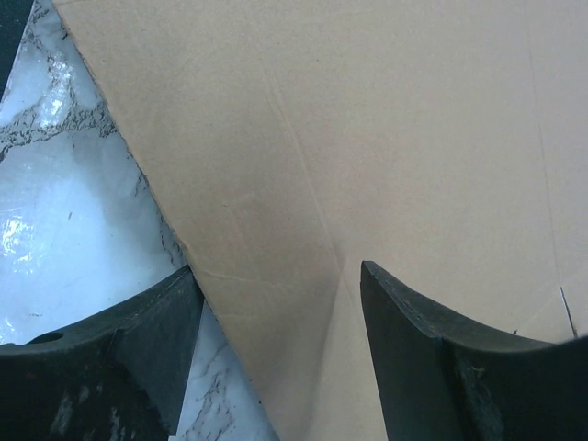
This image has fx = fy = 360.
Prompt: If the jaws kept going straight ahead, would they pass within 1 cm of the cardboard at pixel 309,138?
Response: No.

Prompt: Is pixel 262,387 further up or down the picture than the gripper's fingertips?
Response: Down.

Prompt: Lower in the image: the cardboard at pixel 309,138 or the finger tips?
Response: The finger tips.

